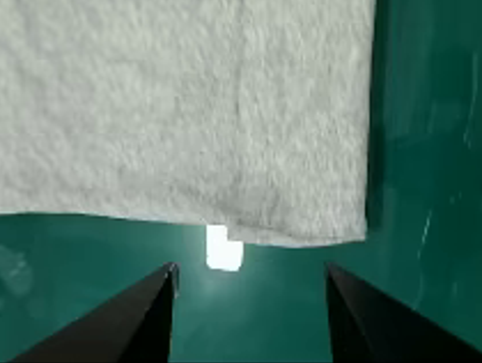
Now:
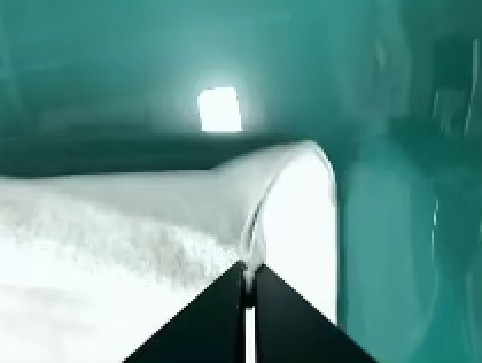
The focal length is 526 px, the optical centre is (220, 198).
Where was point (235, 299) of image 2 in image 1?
on the gripper
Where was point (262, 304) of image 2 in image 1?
on the gripper
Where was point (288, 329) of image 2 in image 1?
on the gripper
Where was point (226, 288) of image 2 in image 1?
on the gripper
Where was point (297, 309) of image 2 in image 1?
on the gripper
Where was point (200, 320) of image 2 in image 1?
on the gripper
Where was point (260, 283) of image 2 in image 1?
on the gripper
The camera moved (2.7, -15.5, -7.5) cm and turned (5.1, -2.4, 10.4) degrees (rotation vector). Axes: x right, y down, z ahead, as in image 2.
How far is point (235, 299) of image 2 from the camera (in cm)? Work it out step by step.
Same point in image 1: it moves with the camera, so can't triangulate
Estimated depth ≈ 13.6 cm
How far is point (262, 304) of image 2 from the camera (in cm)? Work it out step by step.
Same point in image 1: it moves with the camera, so can't triangulate
Estimated depth ≈ 14.2 cm
